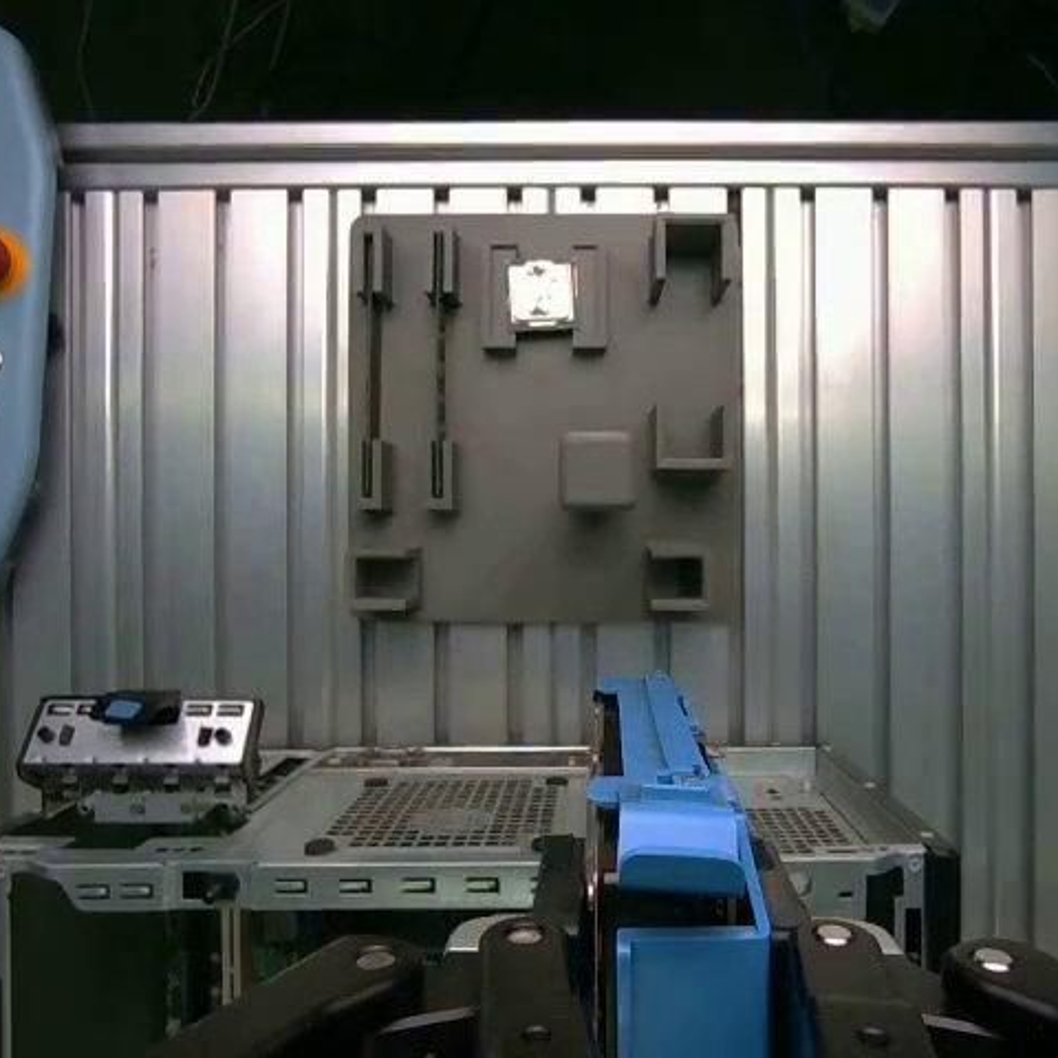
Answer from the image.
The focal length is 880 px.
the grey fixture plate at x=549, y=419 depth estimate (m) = 0.460
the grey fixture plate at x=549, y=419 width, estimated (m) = 0.202
